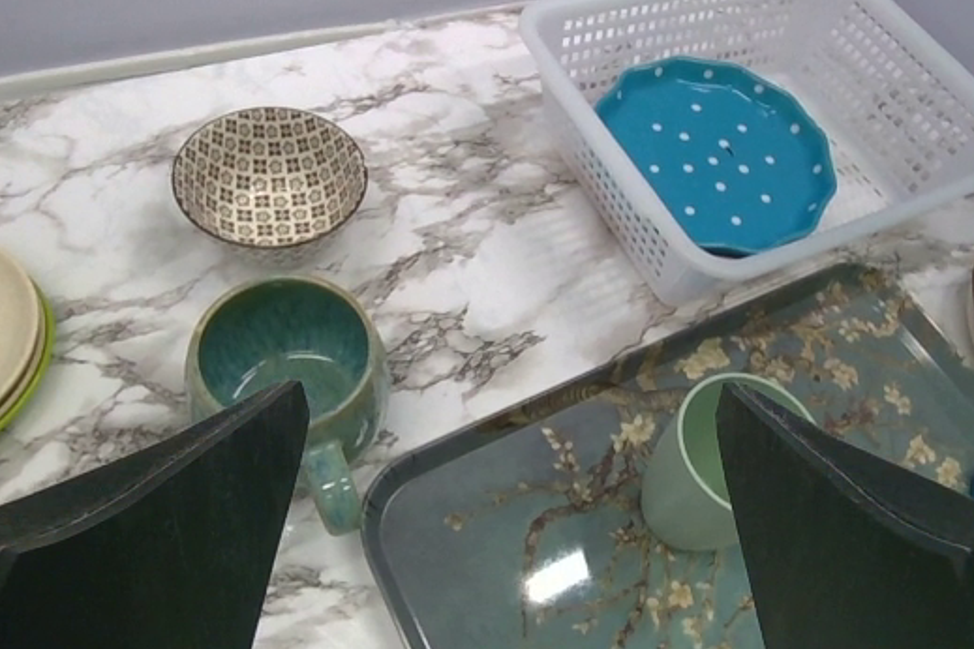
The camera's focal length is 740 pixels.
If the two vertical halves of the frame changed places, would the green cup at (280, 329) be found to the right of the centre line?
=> yes
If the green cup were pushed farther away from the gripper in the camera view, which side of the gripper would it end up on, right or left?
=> left
